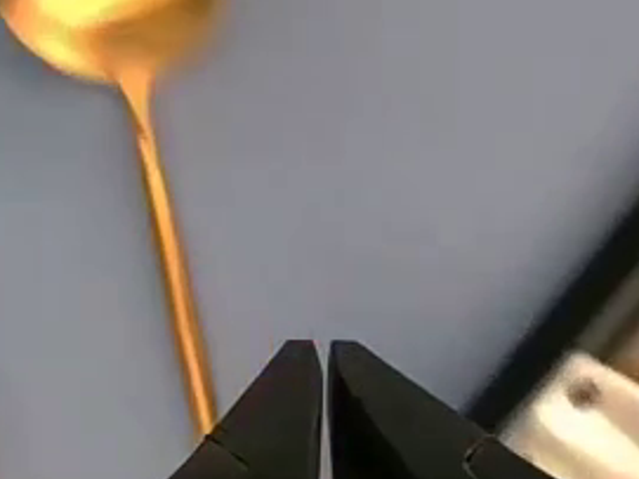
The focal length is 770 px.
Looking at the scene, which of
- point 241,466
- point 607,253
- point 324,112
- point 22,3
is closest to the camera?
point 241,466

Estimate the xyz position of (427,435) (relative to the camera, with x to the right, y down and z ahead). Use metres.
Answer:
(0.011, 0.019, 0.076)

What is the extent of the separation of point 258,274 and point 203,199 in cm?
2.9

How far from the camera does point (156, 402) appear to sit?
0.232 metres

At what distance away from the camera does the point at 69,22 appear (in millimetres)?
165

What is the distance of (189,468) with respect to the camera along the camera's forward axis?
0.223 feet

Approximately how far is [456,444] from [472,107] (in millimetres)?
158

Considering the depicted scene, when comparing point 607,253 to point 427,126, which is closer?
point 427,126

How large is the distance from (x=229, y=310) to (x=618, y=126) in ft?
0.417

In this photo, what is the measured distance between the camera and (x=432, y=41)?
208 mm

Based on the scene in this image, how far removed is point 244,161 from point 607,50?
0.352 feet

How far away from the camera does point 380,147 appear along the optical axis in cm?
21.7

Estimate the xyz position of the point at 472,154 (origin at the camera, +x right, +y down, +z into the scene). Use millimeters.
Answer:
(44, -24, 225)

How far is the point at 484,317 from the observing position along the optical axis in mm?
250

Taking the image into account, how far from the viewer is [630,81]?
0.748 ft

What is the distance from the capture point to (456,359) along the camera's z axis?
25.4 centimetres

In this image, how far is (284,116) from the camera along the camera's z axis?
8.12 inches

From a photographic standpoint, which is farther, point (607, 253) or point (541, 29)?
point (607, 253)

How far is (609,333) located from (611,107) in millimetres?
69

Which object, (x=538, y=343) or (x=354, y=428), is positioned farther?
(x=538, y=343)

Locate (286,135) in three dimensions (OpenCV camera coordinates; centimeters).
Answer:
(-0.9, -2.8, 20.9)

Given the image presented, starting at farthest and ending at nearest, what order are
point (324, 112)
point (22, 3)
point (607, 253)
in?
point (607, 253)
point (324, 112)
point (22, 3)

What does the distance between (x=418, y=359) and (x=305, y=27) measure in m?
0.112
